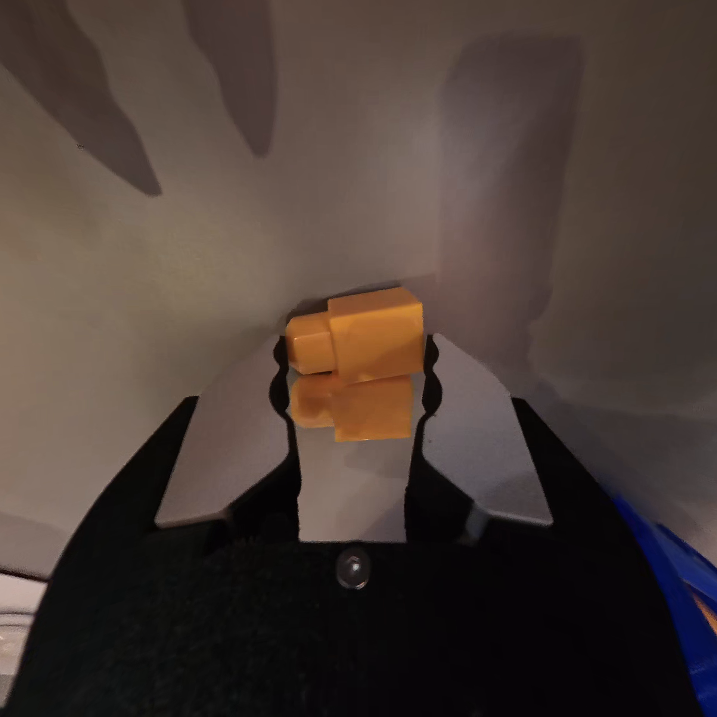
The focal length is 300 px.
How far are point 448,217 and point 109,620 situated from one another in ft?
0.517

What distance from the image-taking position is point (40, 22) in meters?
0.097

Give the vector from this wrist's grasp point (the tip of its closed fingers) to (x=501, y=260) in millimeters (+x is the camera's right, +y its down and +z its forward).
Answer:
(70, -38, 3)

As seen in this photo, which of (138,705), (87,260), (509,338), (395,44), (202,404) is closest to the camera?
(138,705)

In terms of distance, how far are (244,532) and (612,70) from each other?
0.199 meters

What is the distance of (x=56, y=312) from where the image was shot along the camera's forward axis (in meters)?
0.140

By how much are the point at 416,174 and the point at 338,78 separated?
0.144 ft

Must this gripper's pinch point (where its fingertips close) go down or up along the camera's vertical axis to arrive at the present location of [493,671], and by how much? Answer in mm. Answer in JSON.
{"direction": "down", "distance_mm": 50}

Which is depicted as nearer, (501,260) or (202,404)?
(202,404)

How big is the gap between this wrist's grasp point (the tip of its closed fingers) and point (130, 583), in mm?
111

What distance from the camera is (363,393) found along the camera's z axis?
13.5cm

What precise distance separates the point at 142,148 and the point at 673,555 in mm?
340

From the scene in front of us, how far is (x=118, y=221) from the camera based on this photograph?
12.5 centimetres

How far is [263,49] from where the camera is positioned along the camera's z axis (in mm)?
105

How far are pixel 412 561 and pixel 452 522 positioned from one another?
22 mm

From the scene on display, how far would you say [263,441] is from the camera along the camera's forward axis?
0.076 meters

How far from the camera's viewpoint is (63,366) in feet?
0.499

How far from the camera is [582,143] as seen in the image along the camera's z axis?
12.6 cm

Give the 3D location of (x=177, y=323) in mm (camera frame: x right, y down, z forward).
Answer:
(-89, -17, 147)

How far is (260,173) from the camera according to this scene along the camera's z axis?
122 millimetres

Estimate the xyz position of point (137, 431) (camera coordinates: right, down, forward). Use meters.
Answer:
(-0.128, 0.042, 0.174)

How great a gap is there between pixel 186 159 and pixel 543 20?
140 mm

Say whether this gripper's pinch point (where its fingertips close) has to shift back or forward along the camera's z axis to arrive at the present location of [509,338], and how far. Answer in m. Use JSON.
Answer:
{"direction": "forward", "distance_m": 0.023}

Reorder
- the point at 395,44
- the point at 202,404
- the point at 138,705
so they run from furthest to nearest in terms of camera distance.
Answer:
the point at 395,44 → the point at 202,404 → the point at 138,705

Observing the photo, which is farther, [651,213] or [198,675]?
[651,213]

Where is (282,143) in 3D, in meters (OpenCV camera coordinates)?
(-0.030, -0.084, 0.118)

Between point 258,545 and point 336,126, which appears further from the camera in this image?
point 336,126
